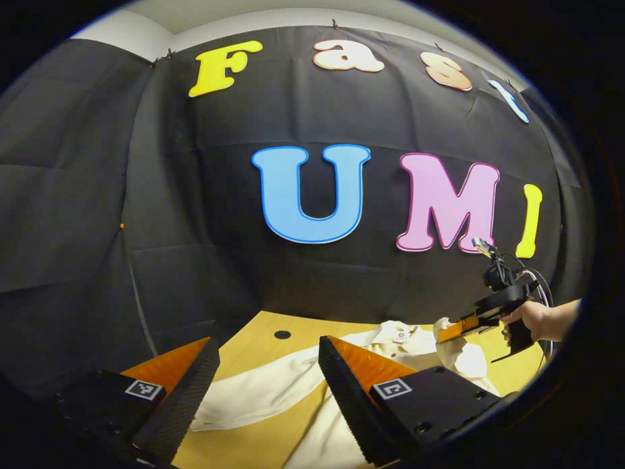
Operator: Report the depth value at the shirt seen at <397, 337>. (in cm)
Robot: It's 58.6 cm away.
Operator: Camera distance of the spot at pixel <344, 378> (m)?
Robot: Approximately 0.086 m.
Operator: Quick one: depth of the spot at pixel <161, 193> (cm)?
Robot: The spot at pixel <161, 193> sits about 59.4 cm away.
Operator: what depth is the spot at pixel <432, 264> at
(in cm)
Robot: It's 58.8 cm away.
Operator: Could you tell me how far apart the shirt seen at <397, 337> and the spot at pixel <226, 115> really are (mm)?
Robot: Roughly 988 mm.
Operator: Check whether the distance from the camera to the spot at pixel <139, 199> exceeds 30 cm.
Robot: yes
